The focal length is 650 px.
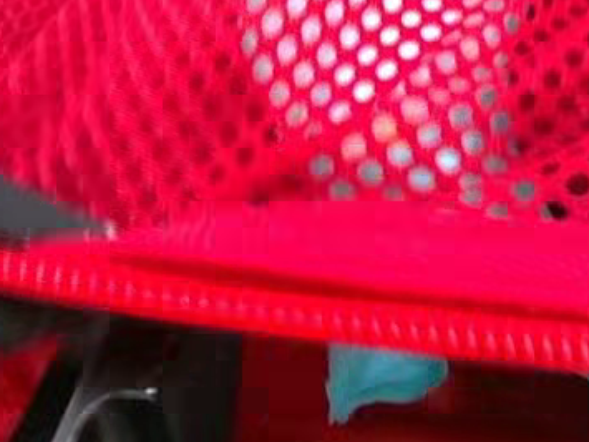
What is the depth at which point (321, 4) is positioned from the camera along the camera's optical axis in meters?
0.086

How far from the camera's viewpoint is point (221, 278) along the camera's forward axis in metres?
0.063

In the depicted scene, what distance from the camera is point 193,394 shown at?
6.4 cm

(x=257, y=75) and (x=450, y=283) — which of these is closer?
(x=450, y=283)

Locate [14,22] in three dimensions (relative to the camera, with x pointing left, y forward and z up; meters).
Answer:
(0.056, 0.128, 0.040)

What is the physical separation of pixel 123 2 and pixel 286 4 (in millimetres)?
33

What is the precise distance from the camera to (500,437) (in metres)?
0.089

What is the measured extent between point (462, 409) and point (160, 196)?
0.050m

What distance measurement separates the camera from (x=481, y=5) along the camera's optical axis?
0.086 m

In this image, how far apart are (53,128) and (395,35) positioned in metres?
0.051

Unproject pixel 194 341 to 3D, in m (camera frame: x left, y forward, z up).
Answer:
(0.009, 0.063, -0.011)

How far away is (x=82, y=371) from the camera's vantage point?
0.201 ft

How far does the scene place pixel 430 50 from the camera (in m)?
0.083

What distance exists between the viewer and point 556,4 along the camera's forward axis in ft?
0.280

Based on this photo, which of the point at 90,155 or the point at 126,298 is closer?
the point at 126,298

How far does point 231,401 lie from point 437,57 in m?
0.049

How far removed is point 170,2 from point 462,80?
1.81 inches

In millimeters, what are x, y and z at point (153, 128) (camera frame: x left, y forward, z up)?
(19, 88, 13)

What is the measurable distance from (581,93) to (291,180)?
0.038 m

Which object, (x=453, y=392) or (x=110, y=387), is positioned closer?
(x=110, y=387)

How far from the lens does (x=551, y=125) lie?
0.077 meters
